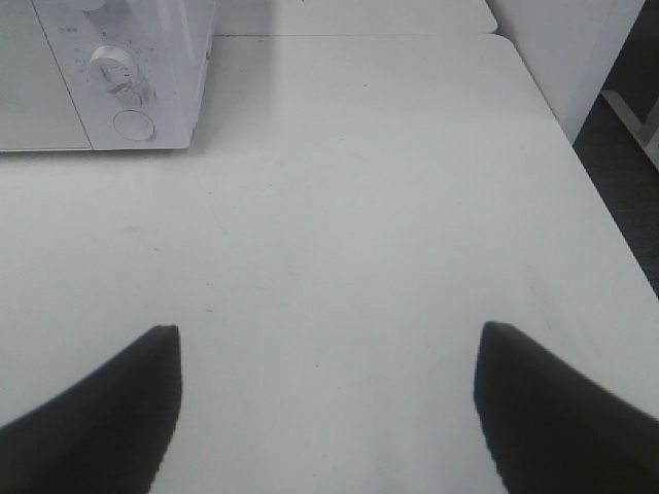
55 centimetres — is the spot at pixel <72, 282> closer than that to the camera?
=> yes
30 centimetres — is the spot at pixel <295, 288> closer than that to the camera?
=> no
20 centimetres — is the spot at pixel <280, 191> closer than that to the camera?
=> no
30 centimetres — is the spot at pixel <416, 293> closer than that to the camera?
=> no
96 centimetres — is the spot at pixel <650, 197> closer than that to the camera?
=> no
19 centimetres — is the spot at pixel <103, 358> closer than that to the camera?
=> no
